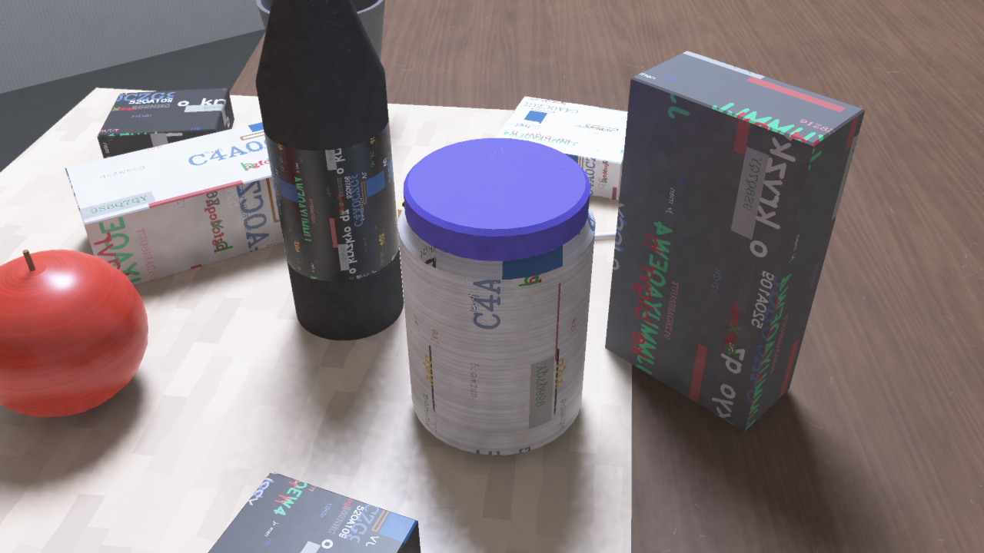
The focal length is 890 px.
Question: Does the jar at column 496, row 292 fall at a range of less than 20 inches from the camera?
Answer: yes

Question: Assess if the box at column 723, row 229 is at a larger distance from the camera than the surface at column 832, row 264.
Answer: no

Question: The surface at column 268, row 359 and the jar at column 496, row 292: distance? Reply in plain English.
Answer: A string stretched from the surface at column 268, row 359 to the jar at column 496, row 292 would measure 6.7 inches.

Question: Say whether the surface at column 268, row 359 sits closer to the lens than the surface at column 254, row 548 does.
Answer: no

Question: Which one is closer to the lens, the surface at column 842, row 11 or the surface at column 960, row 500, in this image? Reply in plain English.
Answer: Between the surface at column 842, row 11 and the surface at column 960, row 500, the one more in the foreground is the surface at column 960, row 500.

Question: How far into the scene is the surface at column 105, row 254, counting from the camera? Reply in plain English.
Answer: The surface at column 105, row 254 lies at roughly 19.4 inches from the camera.

